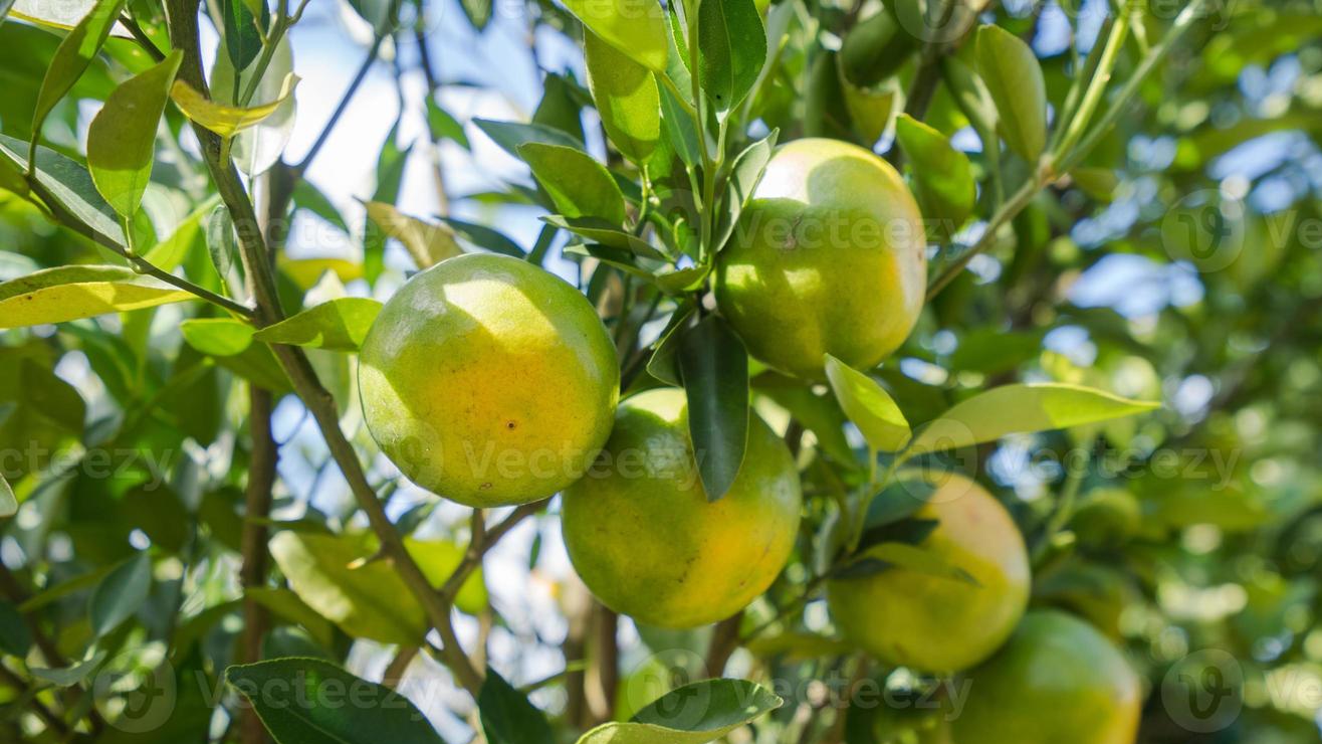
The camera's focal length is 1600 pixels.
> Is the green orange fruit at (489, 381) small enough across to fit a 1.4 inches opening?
No
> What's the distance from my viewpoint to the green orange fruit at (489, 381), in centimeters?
41.6 centimeters
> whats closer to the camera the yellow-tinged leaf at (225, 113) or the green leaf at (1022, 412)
The yellow-tinged leaf
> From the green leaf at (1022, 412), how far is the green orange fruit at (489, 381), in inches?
6.5 inches
